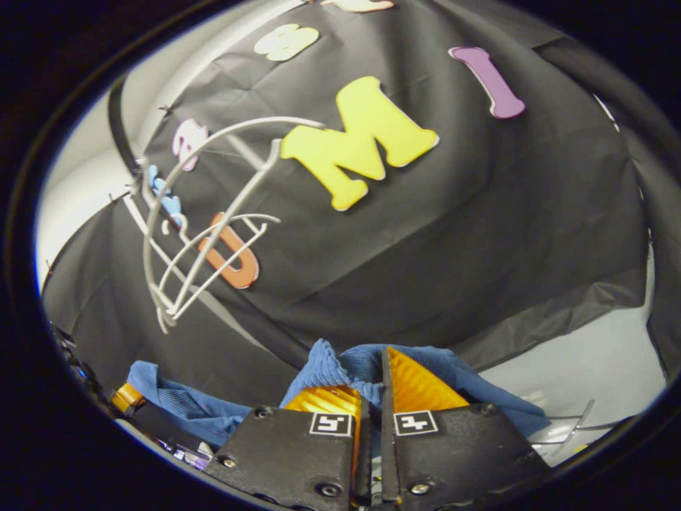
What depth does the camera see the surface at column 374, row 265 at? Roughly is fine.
69cm
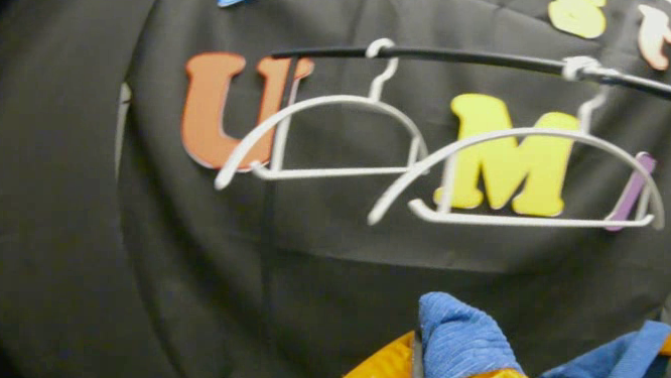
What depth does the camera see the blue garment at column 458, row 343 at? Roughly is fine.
11cm
